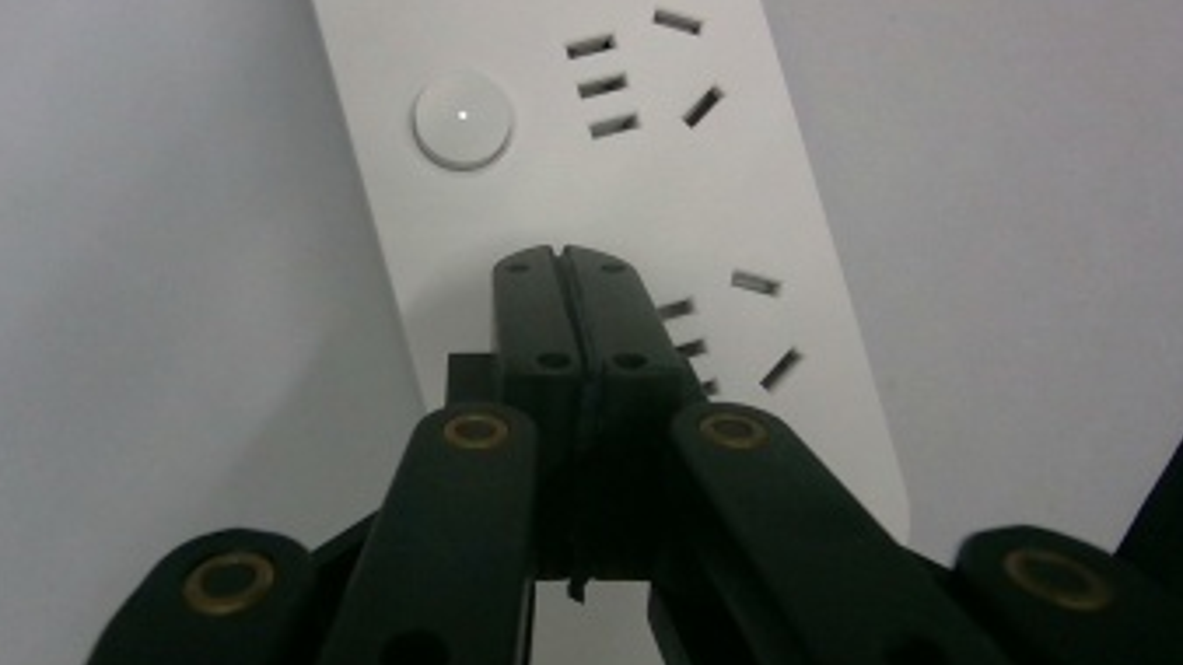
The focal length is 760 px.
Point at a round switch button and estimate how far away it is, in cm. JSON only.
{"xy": [463, 120], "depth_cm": 11.3}
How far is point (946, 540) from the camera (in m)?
0.149
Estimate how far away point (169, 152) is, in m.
0.140
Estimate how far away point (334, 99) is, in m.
0.143
